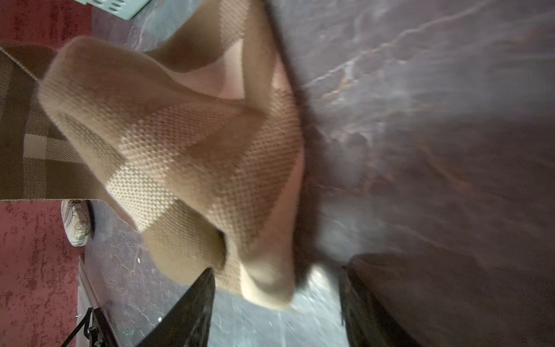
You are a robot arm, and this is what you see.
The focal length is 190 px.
<question>From this vantage point, how far off is point (311, 273), in millimeters? No need to be exact. Answer in JSON.</question>
<answer>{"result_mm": 109}</answer>
<question>Who is nearer to the camera, point (265, 53) or point (126, 296)? Answer in JSON.</question>
<answer>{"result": "point (265, 53)"}</answer>
<question>How far into the scene is point (429, 187), counting from the camera, in millimeters? No need to be exact. Answer in JSON.</question>
<answer>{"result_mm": 77}</answer>
<question>Which one is farther, camera-wise: point (158, 22) or point (299, 258)? Answer in JSON.</question>
<answer>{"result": "point (158, 22)"}</answer>
<question>How far from the camera would you say point (394, 324) is, in millimeters? No need to be exact. Answer in JSON.</question>
<answer>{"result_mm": 63}</answer>
<question>how far point (311, 273) from point (299, 258)
In millimeters, please. No need to be exact. Answer in JSON.</question>
<answer>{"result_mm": 10}</answer>
<question>what is distance between point (265, 53) and point (158, 22)
In millimeters, please. No need to be exact. Answer in JSON.</question>
<answer>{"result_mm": 207}</answer>
